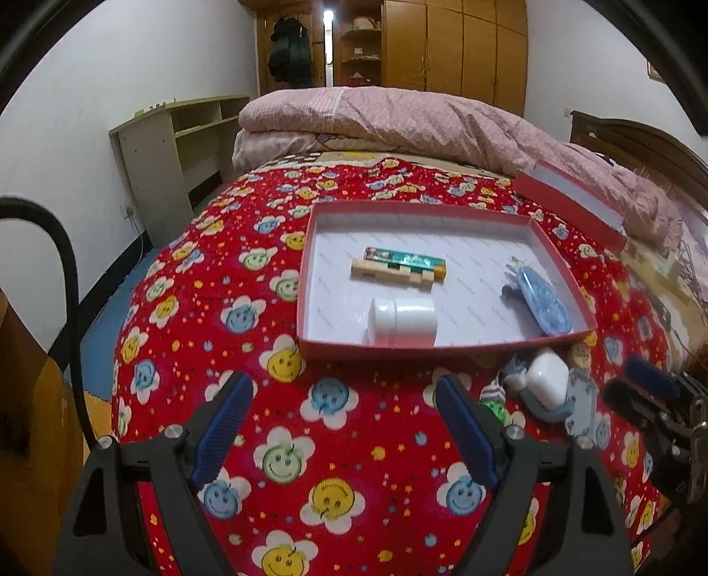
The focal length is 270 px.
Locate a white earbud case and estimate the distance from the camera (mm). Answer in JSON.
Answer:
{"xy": [547, 381], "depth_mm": 153}

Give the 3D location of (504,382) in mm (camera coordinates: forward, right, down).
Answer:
(175, 124, 61)

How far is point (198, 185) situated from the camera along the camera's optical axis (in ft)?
5.507

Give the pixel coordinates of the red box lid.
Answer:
(571, 201)

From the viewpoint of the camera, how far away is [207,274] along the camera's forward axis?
0.836 feet

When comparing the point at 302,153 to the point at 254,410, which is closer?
the point at 254,410

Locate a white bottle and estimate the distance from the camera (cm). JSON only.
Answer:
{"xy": [405, 320], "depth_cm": 17.2}

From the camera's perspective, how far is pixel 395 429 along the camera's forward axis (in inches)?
6.56

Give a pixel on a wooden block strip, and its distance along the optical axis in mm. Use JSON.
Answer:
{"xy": [392, 274], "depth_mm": 238}

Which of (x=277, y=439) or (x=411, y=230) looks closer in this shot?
(x=277, y=439)

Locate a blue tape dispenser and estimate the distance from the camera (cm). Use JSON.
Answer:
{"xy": [544, 305], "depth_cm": 19.4}

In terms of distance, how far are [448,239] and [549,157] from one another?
688 millimetres

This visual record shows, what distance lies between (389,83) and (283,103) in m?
2.217

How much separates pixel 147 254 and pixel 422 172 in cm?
146.8

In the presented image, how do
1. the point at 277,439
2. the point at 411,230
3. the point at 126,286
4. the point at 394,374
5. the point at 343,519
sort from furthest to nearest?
the point at 126,286 > the point at 411,230 > the point at 394,374 > the point at 277,439 > the point at 343,519

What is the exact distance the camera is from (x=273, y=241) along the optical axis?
29.1 cm

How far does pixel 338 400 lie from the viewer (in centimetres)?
18.0

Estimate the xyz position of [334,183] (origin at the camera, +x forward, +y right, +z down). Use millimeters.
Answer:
(427, -13, -202)

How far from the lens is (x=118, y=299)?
96.5 cm

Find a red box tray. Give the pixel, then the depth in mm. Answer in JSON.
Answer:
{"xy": [443, 348], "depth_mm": 169}

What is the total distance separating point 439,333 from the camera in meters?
0.210

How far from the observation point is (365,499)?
0.452 ft

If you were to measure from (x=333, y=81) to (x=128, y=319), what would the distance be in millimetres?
3339
